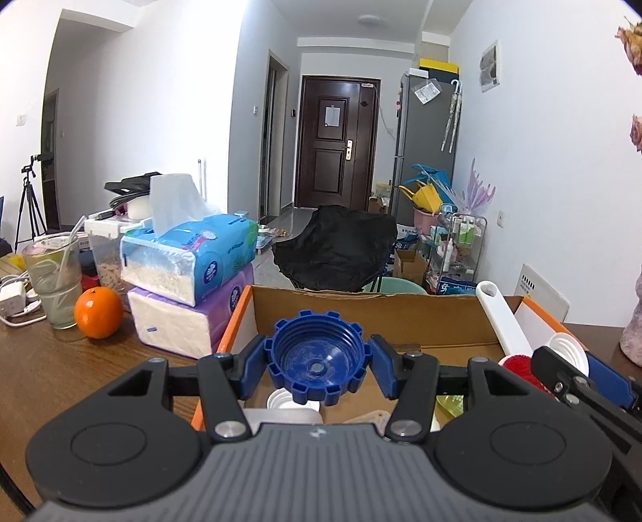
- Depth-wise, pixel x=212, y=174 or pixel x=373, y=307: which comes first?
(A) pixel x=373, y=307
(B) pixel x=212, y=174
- (A)
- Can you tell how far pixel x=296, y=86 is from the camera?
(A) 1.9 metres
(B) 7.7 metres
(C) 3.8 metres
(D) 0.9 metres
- (C)
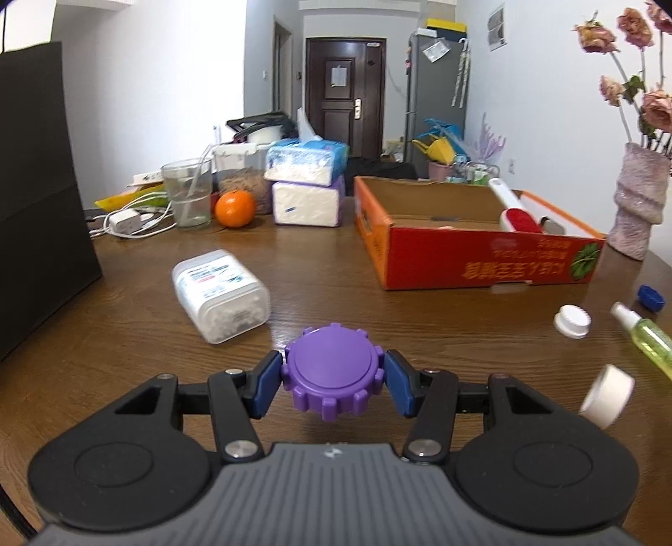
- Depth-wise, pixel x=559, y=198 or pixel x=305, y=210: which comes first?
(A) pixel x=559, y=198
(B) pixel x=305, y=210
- (B)
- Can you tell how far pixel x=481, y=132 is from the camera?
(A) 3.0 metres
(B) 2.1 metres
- (B)
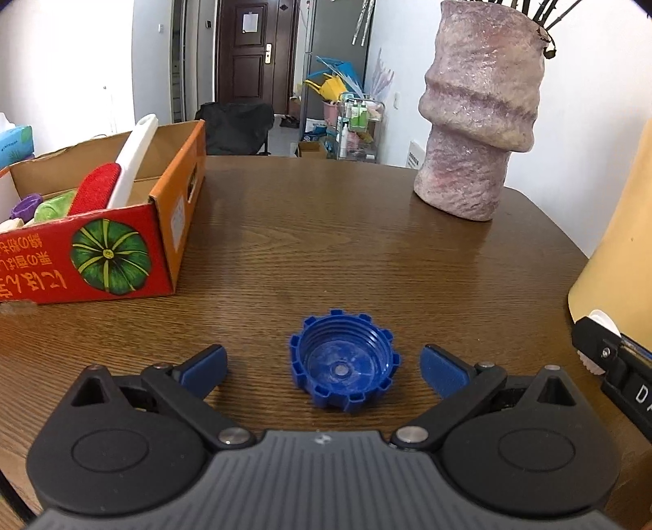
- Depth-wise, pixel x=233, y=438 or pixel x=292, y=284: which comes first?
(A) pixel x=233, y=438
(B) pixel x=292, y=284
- (A)
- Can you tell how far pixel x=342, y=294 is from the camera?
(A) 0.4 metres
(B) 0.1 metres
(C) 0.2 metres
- (C)
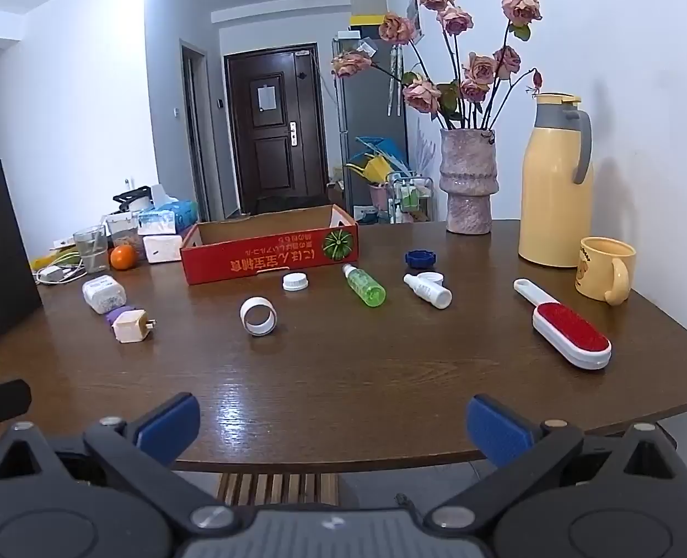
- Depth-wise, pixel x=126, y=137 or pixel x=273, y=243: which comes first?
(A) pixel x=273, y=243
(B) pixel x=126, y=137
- (A)
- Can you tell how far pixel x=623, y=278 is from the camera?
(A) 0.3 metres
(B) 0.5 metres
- (B)
